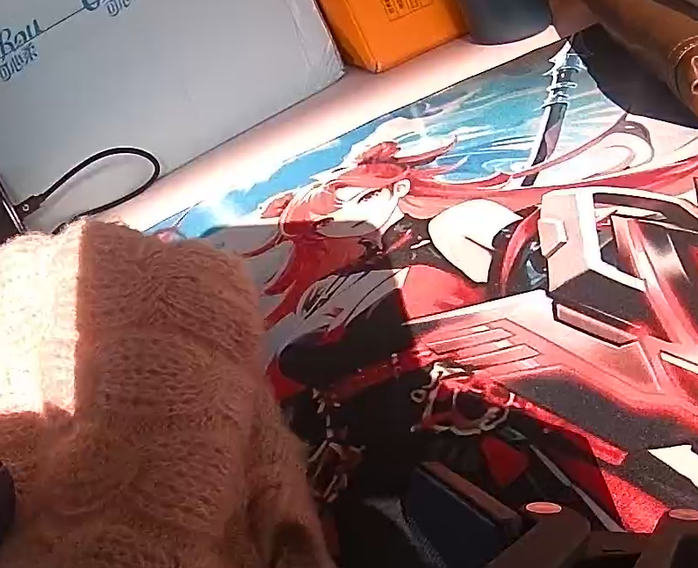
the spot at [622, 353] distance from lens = 17.2 cm
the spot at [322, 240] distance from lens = 28.7 cm
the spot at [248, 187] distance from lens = 37.2 cm
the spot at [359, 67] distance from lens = 48.1 cm
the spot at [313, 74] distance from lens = 47.4 cm
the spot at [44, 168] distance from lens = 41.6 cm
